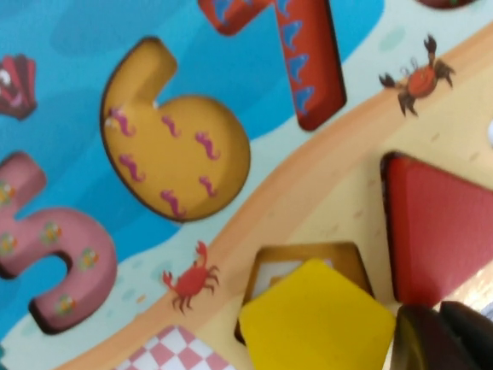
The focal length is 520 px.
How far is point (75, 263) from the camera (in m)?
0.118
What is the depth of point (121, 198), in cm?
11.5
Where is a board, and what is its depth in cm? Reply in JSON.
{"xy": [66, 51], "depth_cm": 10.9}
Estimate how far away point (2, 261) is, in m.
0.116
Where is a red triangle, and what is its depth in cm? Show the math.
Position in the image: (444, 231)
Edges: (445, 172), (445, 296)
Size in pixels = 296 - 172 = 124 px
Actual size ≈ 2.8 cm
Depth = focal length · actual size / size in pixels = 520 · 2.8 / 124 = 11.7 cm
